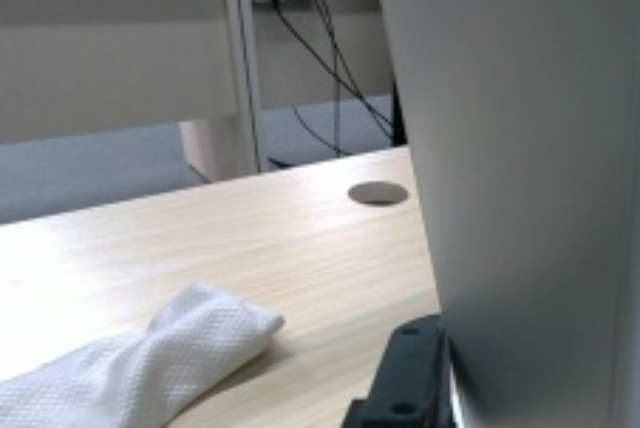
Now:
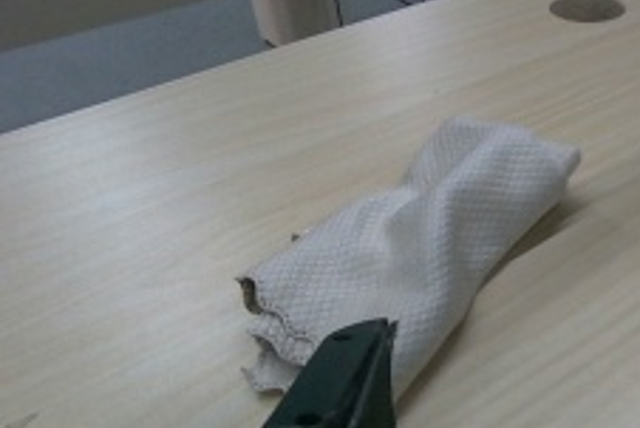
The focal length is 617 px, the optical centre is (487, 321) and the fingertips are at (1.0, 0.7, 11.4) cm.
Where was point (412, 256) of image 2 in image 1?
[112, 389]
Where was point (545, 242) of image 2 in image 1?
[246, 382]
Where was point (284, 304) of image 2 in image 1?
out of view
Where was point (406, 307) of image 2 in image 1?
[95, 427]
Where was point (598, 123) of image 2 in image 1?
[337, 290]
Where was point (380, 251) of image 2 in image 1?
[99, 383]
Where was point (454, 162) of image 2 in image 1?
[183, 318]
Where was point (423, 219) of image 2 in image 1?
[128, 361]
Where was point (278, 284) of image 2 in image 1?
out of view
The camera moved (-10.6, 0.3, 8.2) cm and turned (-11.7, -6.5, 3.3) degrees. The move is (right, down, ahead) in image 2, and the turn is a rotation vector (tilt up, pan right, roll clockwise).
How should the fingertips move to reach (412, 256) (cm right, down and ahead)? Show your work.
Same point in image 1: (112, 389)
Lens distortion: small
Corrected for the turn = (112, 389) rotated by (11.7, 6.5, -3.3) degrees = (204, 280)
Parallax in x = 204 − 412 = -208 px
Pixels from centre = 204 − 487 = -283 px
Depth = (focal length × move right − pixels from centre × move ahead) / parallax = (617 × (-10.6) − (-283) × 8.2) / (-208) = (-6540.2 − (-2320.6)) / (-208) = -4219.6 / (-208) = 20.3 cm
Right of the camera = (x − centre x) × depth / focal length = (412 − 487) × 20.3 / 617 = -2.5 cm
Down from the camera = (y − centre y) × depth / focal length = (256 − 321) × 20.3 / 617 = -2.1 cm
From the fingertips = (right, down, depth) − fingertips = (-2.5, -2.1, 20.3) − (1.0, 0.7, 11.4) = (-3.5, -2.8, 8.9) cm
Would closing now pinch that exact spot? no
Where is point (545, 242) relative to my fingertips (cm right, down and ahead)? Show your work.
Same point in image 1: (246, 382)
Lens distortion: small
Corrected for the turn = (246, 382) rotated by (11.7, 6.5, -3.3) degrees = (324, 267)
Parallax in x = 324 − 545 = -221 px
Pixels from centre = 324 − 487 = -163 px
Depth = (focal length × move right − pixels from centre × move ahead) / parallax = (617 × (-10.6) − (-163) × 8.2) / (-221) = (-6540.2 − (-1336.6)) / (-221) = -5203.6 / (-221) = 23.5 cm
Right of the camera = (x − centre x) × depth / focal length = (545 − 487) × 23.5 / 617 = 2.2 cm
Down from the camera = (y − centre y) × depth / focal length = (242 − 321) × 23.5 / 617 = -3.0 cm
From the fingertips = (right, down, depth) − fingertips = (2.2, -3.0, 23.5) − (1.0, 0.7, 11.4) = (1.2, -3.7, 12.1) cm
Would closing now pinch that exact spot? no
